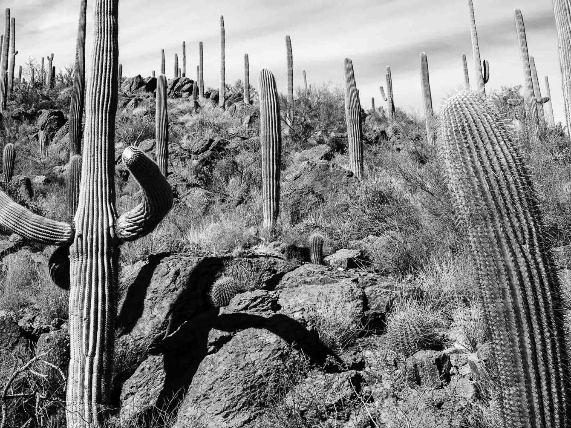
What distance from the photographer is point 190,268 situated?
7691 millimetres

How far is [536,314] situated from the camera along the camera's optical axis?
3519 mm

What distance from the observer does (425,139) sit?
18609 millimetres

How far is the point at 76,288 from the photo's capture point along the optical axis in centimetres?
603

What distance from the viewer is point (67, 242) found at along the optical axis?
6.25 meters

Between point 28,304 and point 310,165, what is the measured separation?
26.2ft

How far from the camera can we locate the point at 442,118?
4.09m

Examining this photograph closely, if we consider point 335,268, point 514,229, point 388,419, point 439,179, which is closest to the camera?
point 514,229

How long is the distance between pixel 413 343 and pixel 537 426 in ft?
9.32

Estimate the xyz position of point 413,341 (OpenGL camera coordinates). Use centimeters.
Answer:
(132, -132, -628)

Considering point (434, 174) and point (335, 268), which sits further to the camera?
point (434, 174)

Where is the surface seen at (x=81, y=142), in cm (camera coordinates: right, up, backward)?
(-384, 134, -1086)

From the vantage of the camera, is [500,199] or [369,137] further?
[369,137]

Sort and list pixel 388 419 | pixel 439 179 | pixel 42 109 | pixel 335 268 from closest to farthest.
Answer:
pixel 388 419
pixel 335 268
pixel 439 179
pixel 42 109

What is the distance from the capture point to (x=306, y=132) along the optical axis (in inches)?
904

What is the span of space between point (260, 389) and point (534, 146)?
8.57 metres

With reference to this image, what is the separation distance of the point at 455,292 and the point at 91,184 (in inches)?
172

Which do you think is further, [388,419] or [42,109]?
[42,109]

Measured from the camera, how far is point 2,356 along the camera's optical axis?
6703mm

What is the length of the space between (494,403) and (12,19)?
31562mm

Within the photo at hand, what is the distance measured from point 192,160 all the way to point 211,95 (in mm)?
15762

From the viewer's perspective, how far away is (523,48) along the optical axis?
68.3 feet

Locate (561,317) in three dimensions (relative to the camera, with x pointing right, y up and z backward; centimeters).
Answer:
(160, -60, -359)
